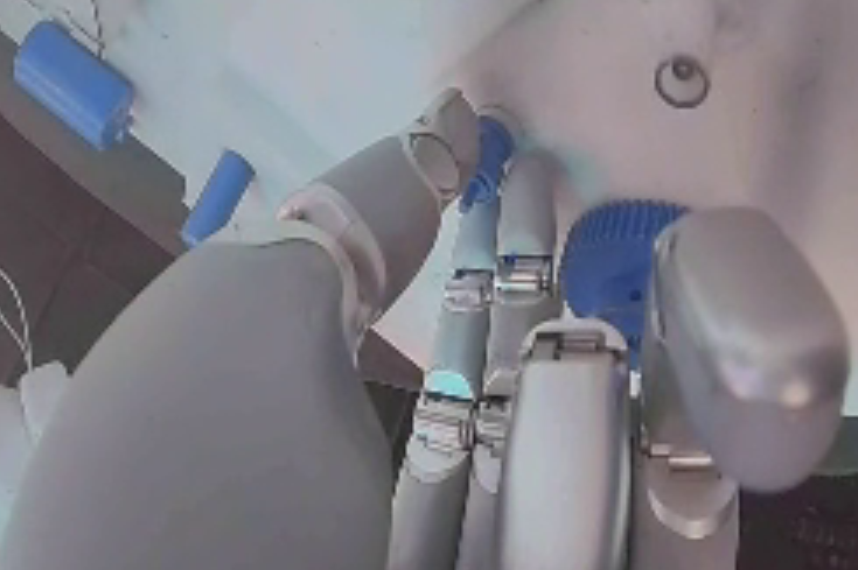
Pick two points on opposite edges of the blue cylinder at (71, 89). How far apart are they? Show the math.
True size ≈ 3.0 cm
Endpoints: (54, 110), (97, 59)
Size in the image = √((97 − 54)² + (110 − 59)²) = 67 px
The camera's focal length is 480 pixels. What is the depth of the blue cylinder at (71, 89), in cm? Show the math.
Distance from the camera = focal length × true size / size in the image = 480 × 3.0 / 67 = 21.5 cm
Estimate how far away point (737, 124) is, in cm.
7.7
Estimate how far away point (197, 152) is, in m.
0.24
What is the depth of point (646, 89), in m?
0.09
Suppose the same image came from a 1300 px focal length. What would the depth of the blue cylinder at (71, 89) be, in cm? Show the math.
Distance from the camera = focal length × true size / size in the image = 1300 × 3.0 / 67 = 58.2 cm
